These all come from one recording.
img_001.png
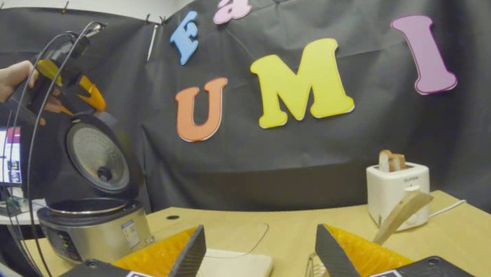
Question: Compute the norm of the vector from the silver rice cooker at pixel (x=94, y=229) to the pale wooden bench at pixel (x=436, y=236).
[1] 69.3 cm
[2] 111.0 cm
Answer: [1]

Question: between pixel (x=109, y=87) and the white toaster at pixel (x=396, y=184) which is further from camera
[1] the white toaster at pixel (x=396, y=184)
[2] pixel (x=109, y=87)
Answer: [2]

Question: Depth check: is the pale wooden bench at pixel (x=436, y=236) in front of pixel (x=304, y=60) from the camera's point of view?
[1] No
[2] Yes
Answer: [2]

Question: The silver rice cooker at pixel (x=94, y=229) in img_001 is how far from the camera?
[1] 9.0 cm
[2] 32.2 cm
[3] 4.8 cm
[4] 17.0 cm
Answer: [2]

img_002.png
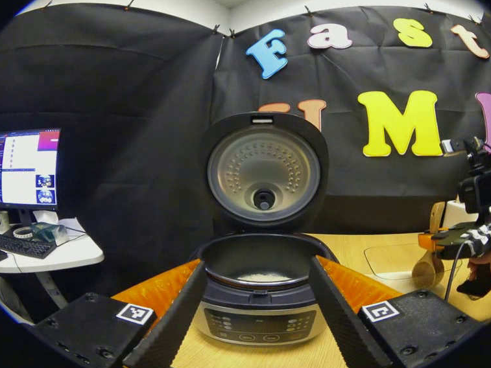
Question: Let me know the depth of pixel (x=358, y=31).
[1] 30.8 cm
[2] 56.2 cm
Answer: [2]

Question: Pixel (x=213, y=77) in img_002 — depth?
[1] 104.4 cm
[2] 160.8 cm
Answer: [1]

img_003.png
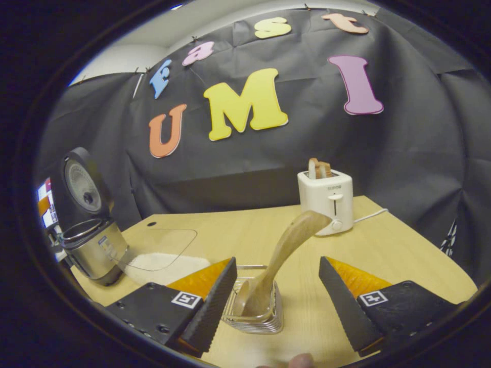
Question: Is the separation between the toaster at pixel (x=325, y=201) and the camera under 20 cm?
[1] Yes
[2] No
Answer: [2]

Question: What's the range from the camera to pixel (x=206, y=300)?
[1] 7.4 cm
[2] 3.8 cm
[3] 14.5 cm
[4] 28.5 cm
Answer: [1]

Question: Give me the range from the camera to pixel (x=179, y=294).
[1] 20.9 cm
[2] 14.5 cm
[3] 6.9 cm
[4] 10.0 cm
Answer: [3]

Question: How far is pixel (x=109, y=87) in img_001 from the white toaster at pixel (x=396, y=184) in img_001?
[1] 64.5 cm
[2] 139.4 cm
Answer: [2]

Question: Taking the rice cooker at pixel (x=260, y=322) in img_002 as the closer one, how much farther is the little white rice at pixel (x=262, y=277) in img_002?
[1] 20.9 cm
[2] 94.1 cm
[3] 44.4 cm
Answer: [1]

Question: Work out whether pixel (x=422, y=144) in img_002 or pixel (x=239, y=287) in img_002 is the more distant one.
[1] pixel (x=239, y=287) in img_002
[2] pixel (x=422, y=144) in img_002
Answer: [2]

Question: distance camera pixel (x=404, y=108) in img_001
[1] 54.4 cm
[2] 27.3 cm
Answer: [1]

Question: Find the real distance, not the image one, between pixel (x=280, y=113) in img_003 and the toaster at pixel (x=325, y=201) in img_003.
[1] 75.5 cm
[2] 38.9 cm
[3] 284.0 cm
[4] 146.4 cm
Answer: [2]

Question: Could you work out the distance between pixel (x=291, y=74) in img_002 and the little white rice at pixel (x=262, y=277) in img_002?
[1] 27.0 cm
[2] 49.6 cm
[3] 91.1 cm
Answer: [3]

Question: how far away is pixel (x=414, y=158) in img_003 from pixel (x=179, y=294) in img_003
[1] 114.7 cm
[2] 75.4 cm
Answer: [2]

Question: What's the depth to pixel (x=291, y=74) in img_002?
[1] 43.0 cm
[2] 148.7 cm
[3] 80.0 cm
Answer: [3]

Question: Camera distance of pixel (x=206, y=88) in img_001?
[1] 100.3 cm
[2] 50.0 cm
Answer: [1]

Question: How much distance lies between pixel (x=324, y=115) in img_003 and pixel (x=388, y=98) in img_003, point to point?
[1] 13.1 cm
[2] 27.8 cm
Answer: [2]

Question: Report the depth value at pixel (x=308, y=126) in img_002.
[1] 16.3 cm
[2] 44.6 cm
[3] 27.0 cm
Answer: [3]

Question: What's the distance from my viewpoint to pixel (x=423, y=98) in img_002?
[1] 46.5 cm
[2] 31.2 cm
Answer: [1]

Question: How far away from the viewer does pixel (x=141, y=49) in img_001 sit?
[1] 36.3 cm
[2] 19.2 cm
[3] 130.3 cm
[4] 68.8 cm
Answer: [3]

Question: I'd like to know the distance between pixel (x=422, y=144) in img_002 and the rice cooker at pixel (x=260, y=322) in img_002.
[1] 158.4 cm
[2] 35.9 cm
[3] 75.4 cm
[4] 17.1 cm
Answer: [3]

